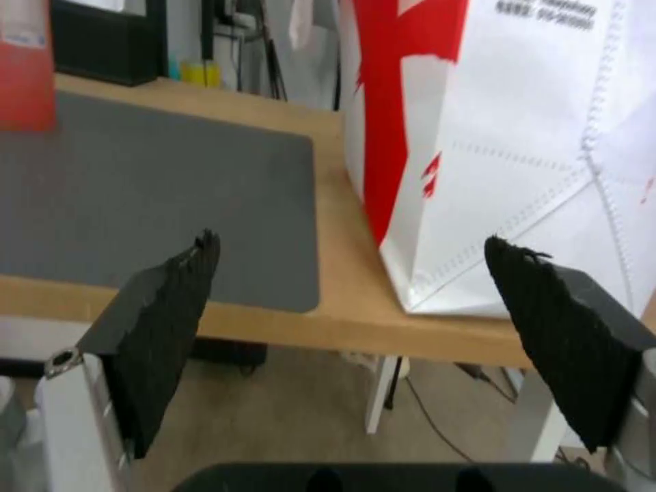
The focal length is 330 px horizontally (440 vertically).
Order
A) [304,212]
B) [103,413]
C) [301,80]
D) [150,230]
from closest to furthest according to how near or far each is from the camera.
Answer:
[103,413] < [150,230] < [304,212] < [301,80]

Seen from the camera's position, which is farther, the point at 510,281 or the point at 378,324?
the point at 378,324

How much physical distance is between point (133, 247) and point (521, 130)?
27.8cm

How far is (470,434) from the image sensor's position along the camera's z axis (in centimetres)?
122.7

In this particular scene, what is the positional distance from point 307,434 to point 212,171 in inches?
34.93

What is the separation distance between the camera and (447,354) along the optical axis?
0.25m

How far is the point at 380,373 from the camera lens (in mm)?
1121

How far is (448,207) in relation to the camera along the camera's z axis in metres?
0.22

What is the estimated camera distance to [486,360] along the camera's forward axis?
250mm

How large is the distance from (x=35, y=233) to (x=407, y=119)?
27.8 centimetres

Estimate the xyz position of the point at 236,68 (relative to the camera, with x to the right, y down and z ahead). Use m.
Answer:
(-0.499, -0.723, 1.805)

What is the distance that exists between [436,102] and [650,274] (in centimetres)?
19.6

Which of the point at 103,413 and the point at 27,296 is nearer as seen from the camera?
the point at 103,413

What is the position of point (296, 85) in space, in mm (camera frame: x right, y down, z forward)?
(-279, -1072, 2955)

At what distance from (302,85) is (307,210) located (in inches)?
110.63

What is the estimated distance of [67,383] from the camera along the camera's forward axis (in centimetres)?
6.4

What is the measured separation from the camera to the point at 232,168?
1.337 ft

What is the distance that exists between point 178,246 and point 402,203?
175 mm

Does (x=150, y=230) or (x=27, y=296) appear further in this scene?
(x=150, y=230)

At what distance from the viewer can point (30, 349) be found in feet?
3.50

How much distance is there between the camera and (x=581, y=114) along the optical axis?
7.95 inches

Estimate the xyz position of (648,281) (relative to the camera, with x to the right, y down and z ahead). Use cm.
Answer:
(24.2, 2.1, 24.6)

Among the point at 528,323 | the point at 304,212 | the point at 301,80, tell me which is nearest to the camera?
the point at 528,323
